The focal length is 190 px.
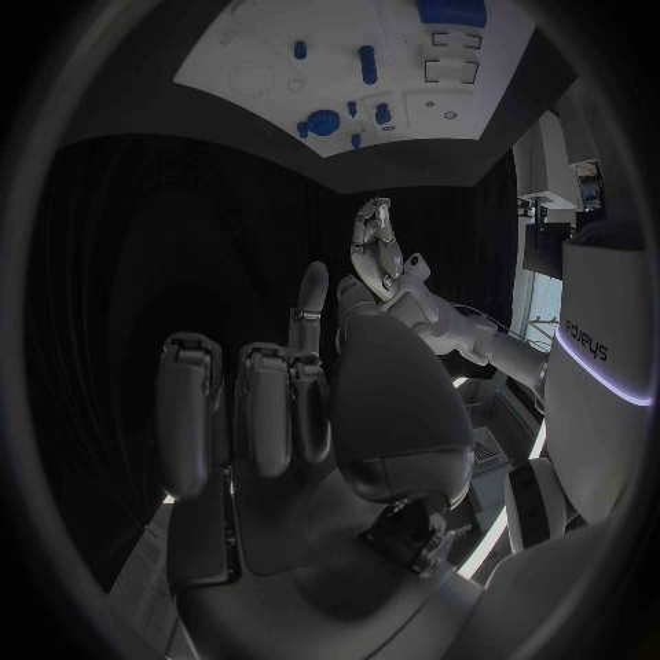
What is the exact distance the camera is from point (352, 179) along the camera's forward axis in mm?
610

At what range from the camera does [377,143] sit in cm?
34.7

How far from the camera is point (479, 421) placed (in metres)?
2.152

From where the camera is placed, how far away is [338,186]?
0.678 meters

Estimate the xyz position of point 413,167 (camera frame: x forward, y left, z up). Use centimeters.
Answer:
(46.3, -27.9, 41.5)

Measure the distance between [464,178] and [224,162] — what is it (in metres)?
0.737

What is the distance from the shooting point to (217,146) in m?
0.269

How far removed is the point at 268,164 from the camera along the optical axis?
1.294ft

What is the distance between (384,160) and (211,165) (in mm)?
457

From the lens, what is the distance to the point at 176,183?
0.225m

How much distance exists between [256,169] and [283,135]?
0.352ft

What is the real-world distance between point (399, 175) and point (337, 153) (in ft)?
0.957

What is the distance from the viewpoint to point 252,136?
0.279 m

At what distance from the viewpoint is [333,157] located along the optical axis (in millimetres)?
427

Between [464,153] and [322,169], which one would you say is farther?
[322,169]

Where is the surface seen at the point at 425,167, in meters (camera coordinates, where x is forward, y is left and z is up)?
(0.446, -0.315, 0.411)

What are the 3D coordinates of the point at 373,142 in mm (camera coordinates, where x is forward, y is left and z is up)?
(341, -112, 353)

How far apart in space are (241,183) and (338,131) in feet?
0.767

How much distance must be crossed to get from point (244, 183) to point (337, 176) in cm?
35.5
